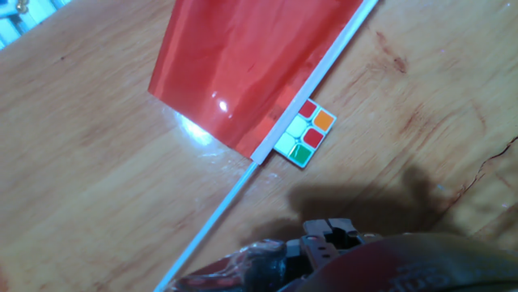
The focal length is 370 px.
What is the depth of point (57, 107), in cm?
37.2
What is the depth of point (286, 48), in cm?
37.1
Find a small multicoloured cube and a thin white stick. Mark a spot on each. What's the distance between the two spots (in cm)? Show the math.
Small multicoloured cube: pixel (299, 142), depth ≈ 32.5 cm
Thin white stick: pixel (186, 255), depth ≈ 37.6 cm
Gap across the image ≈ 16.0 cm
Depth gap = 37.6 − 32.5 = 5.1 cm
Total distance = √(gap across the image² + depth gap²) = √(16.0² + 5.1²) = 16.8 cm
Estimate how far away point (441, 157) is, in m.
0.386
